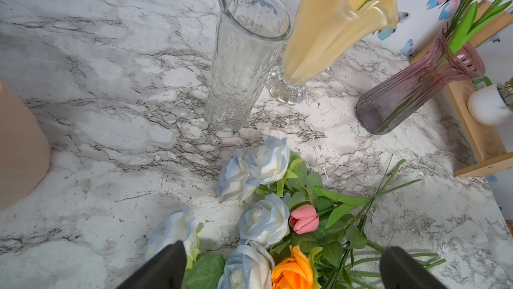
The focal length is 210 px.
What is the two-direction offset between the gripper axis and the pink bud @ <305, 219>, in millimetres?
right: 31; down: 130
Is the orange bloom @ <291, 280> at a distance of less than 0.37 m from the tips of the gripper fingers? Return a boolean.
True
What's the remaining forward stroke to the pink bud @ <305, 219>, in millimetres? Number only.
139
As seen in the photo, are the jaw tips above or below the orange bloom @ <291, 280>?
Above
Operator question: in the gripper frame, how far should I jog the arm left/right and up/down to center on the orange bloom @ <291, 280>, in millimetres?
right: 10; down: 146
